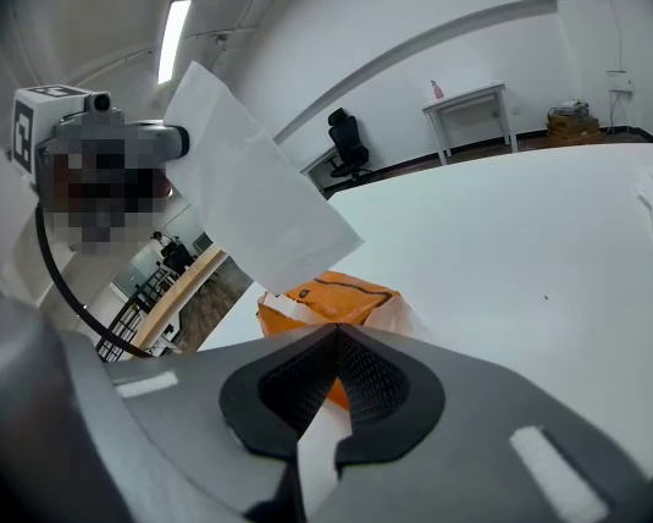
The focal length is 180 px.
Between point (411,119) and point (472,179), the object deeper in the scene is point (411,119).
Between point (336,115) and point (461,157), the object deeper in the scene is point (336,115).
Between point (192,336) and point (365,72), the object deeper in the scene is point (192,336).
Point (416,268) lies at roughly 18 centimetres from the camera.
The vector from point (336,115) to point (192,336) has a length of 351 centimetres.
